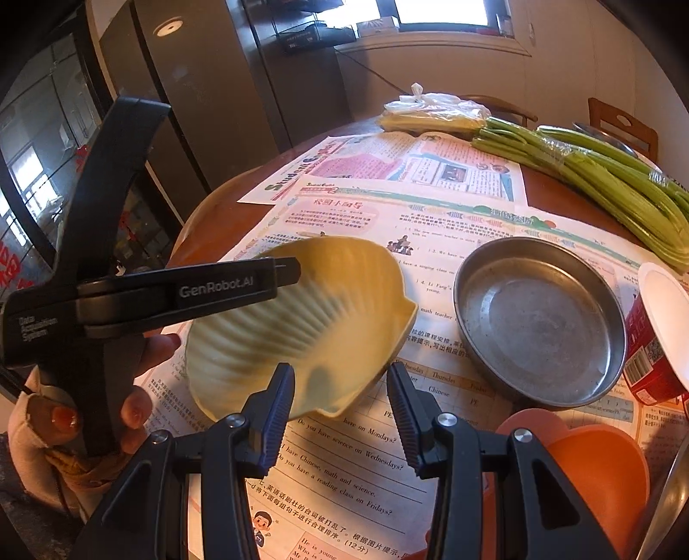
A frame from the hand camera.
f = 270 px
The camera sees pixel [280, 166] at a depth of 41.8 centimetres.
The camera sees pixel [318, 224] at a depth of 26.4 centimetres.
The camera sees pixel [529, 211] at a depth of 21.7 centimetres.
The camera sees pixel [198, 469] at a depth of 6.1 centimetres.
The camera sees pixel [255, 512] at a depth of 11.0 centimetres.
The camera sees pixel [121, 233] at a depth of 112.2 centimetres.
